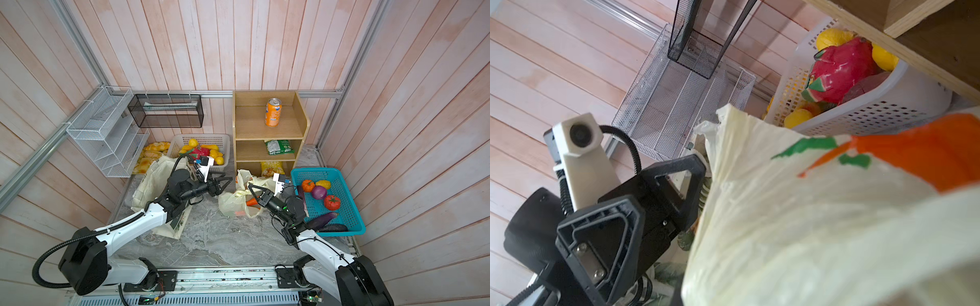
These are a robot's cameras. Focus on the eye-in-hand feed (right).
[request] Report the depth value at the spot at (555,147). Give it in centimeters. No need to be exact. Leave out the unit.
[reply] 22
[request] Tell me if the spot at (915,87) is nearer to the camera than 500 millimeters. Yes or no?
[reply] Yes.
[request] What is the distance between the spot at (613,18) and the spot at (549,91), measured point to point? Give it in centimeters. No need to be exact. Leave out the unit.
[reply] 30
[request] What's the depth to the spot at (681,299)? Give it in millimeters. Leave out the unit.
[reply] 79
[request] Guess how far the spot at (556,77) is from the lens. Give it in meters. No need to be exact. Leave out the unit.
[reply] 0.72
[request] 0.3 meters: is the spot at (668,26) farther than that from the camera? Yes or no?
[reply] Yes.
